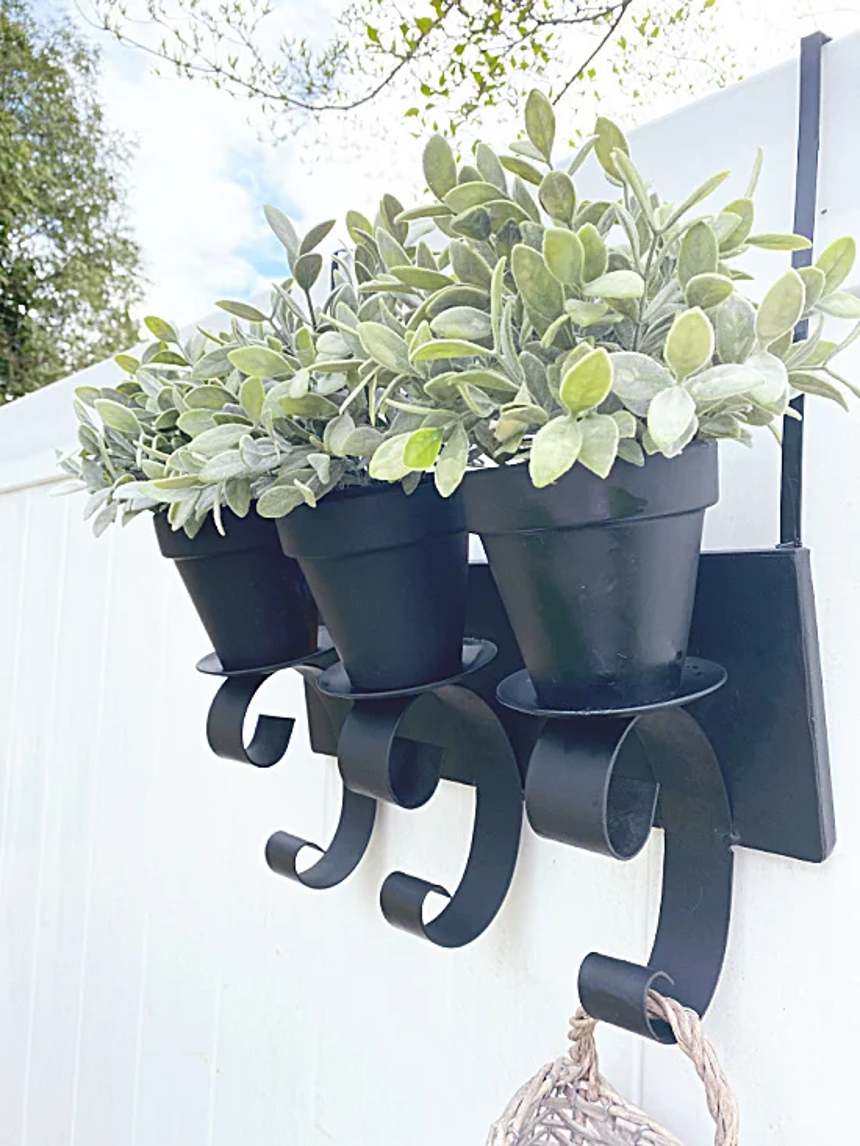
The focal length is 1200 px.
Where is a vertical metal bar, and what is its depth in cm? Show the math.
Position in the image: (802, 261)
Edges: (788, 543), (817, 32)
Span in the image = sqrt((817 - 788)^2 + (543 - 32)^2) = 512 px
Real span: about 24.2 cm
Depth = focal length * real span / span in the image = 1200 * 24.2 / 512 = 56.7 cm
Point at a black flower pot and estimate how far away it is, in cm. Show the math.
Position in the image: (598, 571)
Edges: (588, 471), (601, 709)
Span in the image = sqrt((601 - 588)^2 + (709 - 471)^2) = 238 px
Real span: about 9.4 cm
Depth = focal length * real span / span in the image = 1200 * 9.4 / 238 = 47.4 cm
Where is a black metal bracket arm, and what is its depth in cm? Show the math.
Position in the image: (619, 821)
Edges: (613, 718), (673, 1040)
Span in the image = sqrt((673 - 613)^2 + (1040 - 718)^2) = 328 px
Real span: about 15.1 cm
Depth = focal length * real span / span in the image = 1200 * 15.1 / 328 = 55.2 cm
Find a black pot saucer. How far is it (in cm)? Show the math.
Position in the image: (685, 694)
Edges: (499, 702), (724, 682)
Span in the image = sqrt((724 - 499)^2 + (702 - 682)^2) = 226 px
Real span: about 9.9 cm
Depth = focal length * real span / span in the image = 1200 * 9.9 / 226 = 52.6 cm
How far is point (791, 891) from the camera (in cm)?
56.4
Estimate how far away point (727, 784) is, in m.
0.565
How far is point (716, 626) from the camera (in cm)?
56.2
